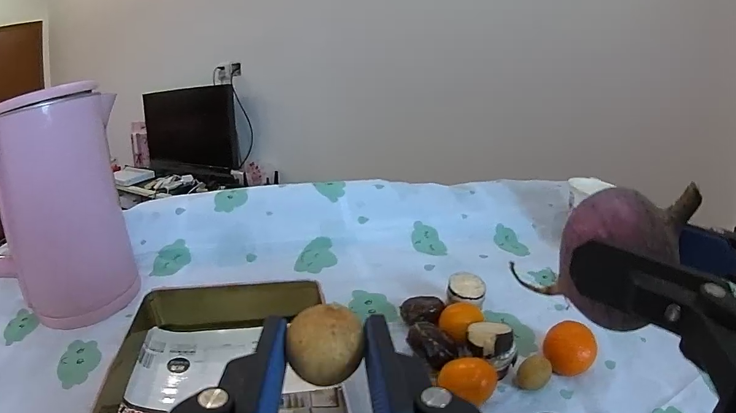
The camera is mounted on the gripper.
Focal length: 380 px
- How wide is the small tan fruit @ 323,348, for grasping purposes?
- 0.023 m
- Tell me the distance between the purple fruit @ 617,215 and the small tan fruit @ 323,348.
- 0.101 m
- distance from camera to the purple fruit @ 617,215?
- 0.092 m
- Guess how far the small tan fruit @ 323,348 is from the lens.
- 0.104 m
